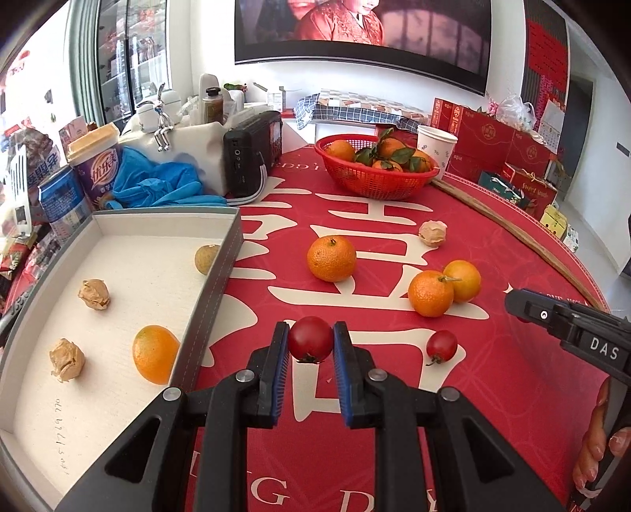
What is the depth value of the surface at (345, 117) in centimeters?
Answer: That's 127.2 cm.
I'd like to know which is nearer the camera: the surface at (173, 123) or the surface at (476, 145).
Answer: The surface at (173, 123) is closest.
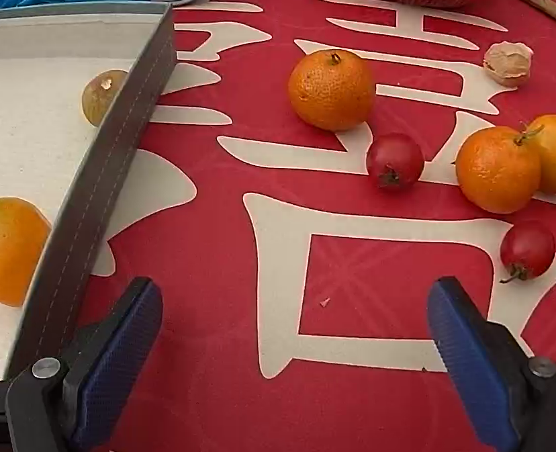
What is the depth value of the surface at (405, 89) in centimeters?
Answer: That's 19.6 cm.
I'd like to know which is nearer the camera: the surface at (470, 401) or the surface at (352, 72).
Answer: The surface at (470, 401) is closest.
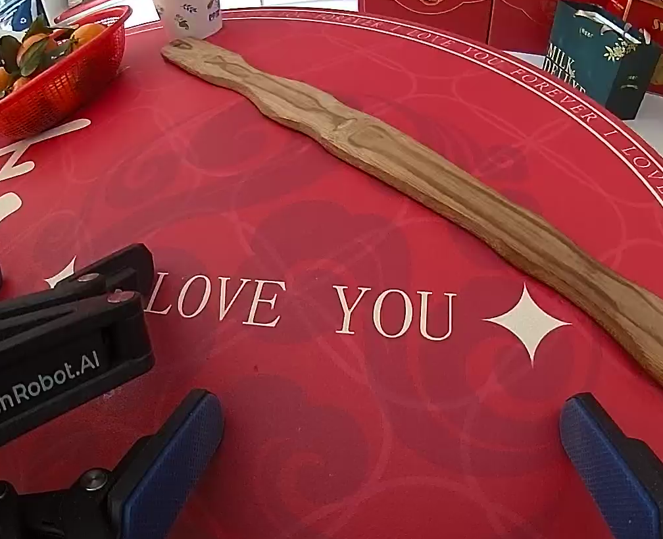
What is the depth value of the surface at (112, 44) in centimeters?
Answer: That's 24.8 cm.
I'd like to know which is nearer the camera: the surface at (575, 473) or the surface at (248, 87).
Answer: The surface at (575, 473) is closest.
